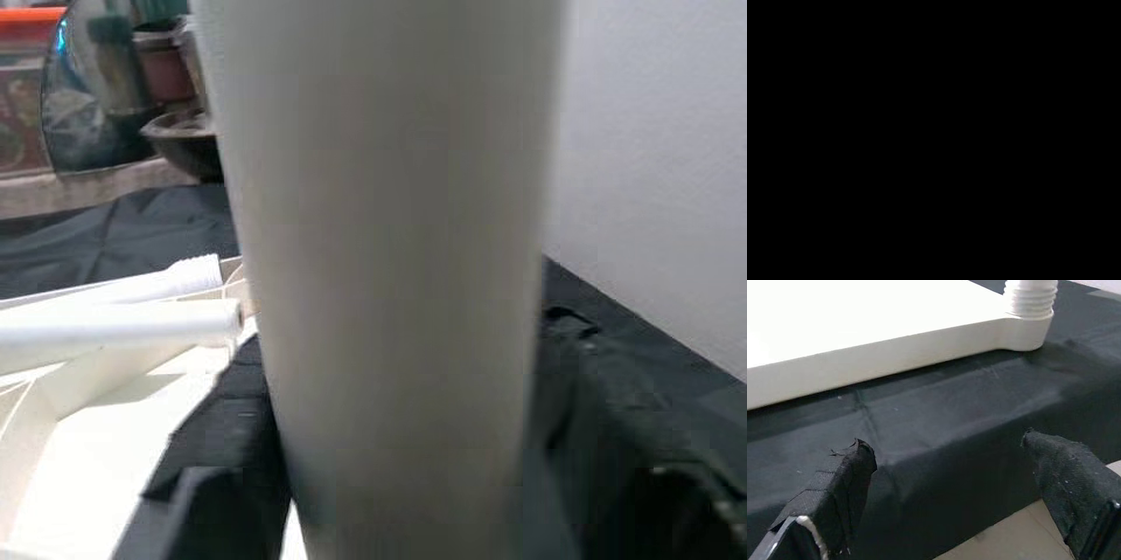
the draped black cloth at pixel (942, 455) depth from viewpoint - 18.5 cm
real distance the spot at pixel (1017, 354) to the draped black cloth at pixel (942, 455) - 16.6 cm
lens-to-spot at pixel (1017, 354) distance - 28.1 cm
